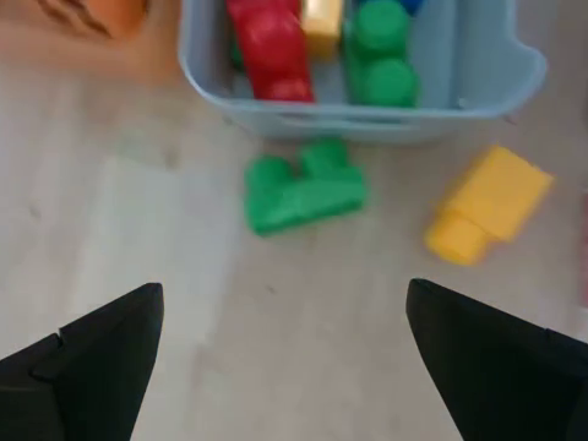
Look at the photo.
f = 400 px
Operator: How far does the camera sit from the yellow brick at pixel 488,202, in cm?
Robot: The camera is separated from the yellow brick at pixel 488,202 by 18.9 centimetres.
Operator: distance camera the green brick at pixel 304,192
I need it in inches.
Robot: The distance between the lens and the green brick at pixel 304,192 is 8.0 inches.
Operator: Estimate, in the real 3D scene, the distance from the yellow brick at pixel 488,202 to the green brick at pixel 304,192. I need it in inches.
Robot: As the crow flies, the yellow brick at pixel 488,202 to the green brick at pixel 304,192 is 3.5 inches.
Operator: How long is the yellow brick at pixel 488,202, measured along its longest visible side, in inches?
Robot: The real-world length of the yellow brick at pixel 488,202 comes to approximately 2.3 inches.
